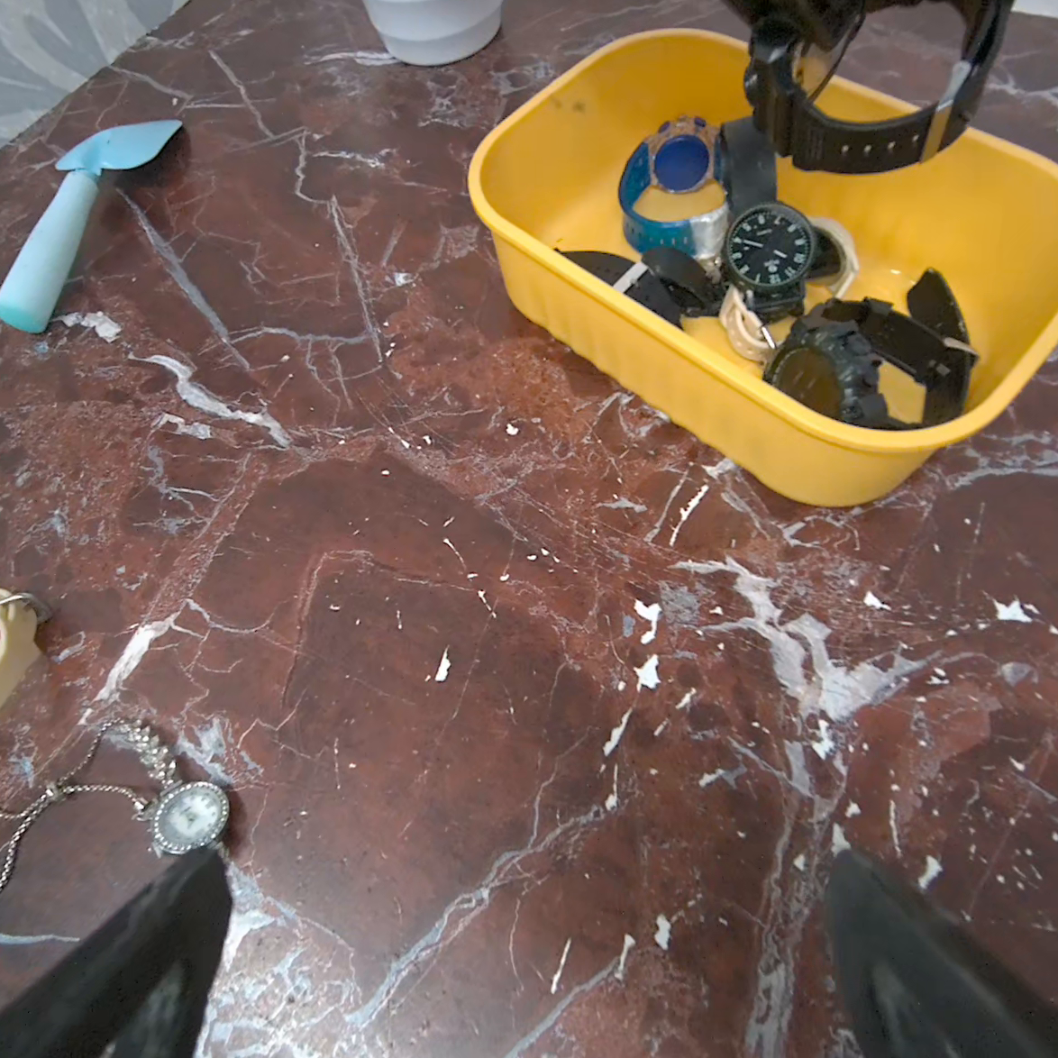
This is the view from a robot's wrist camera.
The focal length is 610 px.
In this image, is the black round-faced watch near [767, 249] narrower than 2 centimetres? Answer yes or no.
no
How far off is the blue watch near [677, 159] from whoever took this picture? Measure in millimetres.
336 millimetres, roughly.
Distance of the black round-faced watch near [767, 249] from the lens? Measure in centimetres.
Maybe 27.5 centimetres.
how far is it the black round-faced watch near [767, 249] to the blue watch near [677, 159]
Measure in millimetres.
Looks like 99 millimetres.
